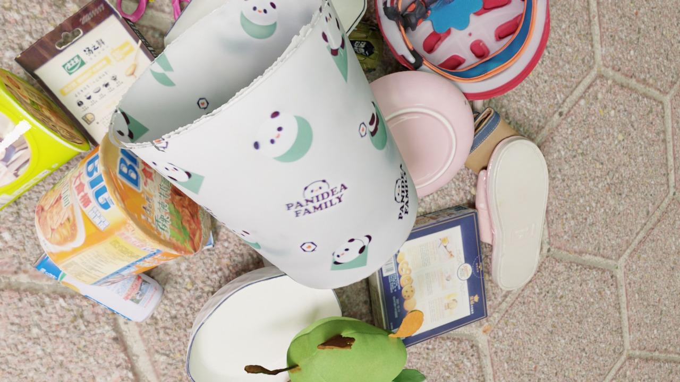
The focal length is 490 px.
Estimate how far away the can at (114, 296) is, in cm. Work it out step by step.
Edges: (43, 253), (153, 311)
True span ≈ 14.3 cm
Apparent span = √((153 − 43)² + (311 − 253)²) = 124 px
Distance from the camera = focal length × true span / apparent span = 490 × 14.3 / 124 = 56.5 cm
